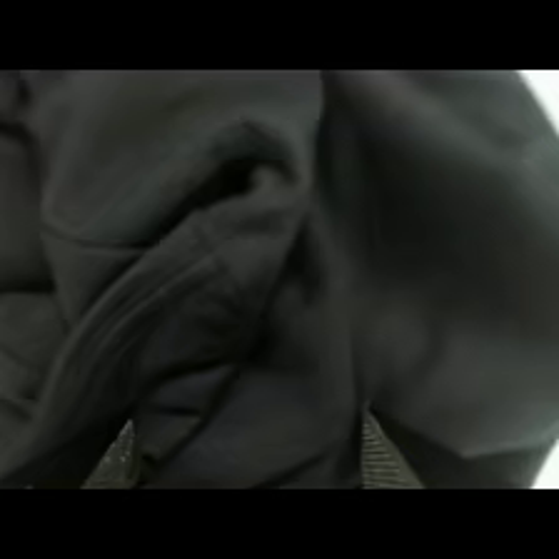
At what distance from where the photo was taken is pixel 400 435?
16.4cm

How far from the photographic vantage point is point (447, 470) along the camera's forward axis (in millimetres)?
141

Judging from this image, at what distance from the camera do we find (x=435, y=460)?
148 mm
